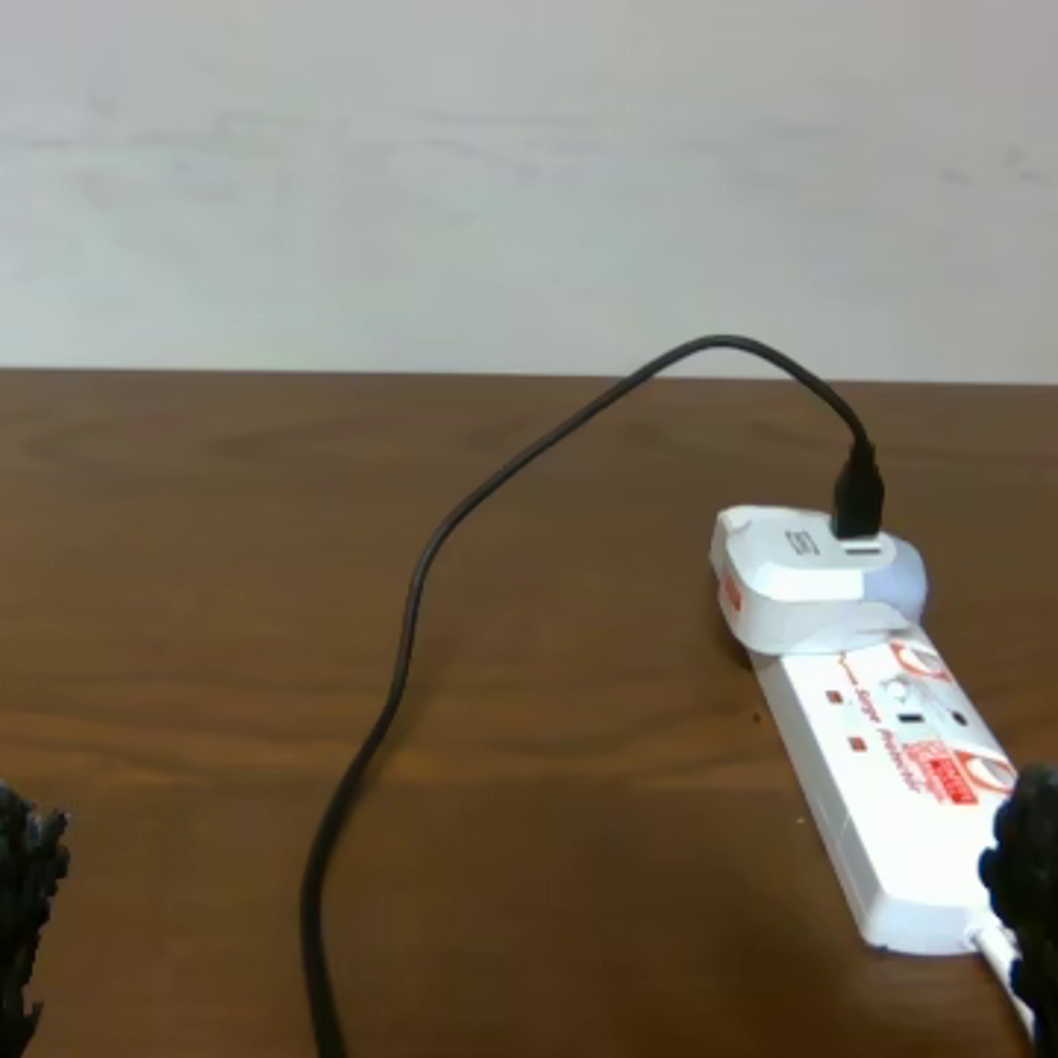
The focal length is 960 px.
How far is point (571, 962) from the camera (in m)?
0.264
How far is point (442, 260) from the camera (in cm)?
58.3
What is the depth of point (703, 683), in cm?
36.5
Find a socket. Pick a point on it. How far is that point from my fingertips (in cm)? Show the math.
Where the fingertips would meet: pixel (491, 875), depth ≈ 9.5 cm
Socket: pixel (900, 768), depth ≈ 29.5 cm
Ahead = object depth - fingertip depth = 29.5 - 9.5 = 20.0 cm
Right of the fingertips ≈ 12.7 cm
Down from the fingertips ≈ 4.1 cm
Straight-line distance = sqrt(ahead^2 + right^2 + down^2) = sqrt(20.0^2 + 12.7^2 + 4.1^2) = 24.0 cm
